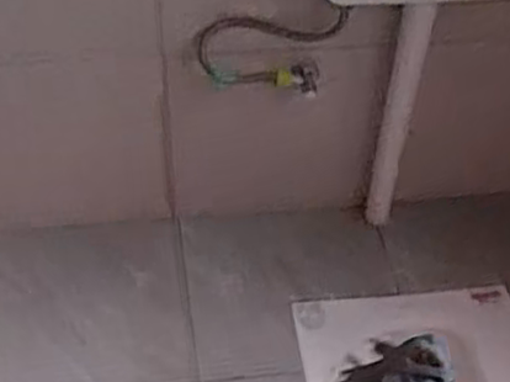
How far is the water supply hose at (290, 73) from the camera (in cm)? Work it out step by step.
Endpoints: (194, 35), (344, 28)
Actual size ≈ 25.0 cm
Apparent size = √((344 − 194)² + (35 − 28)²) = 150 px
Focal length ≈ 860 px
Distance from the camera = focal length × actual size / apparent size = 860 × 25.0 / 150 = 143.3 cm
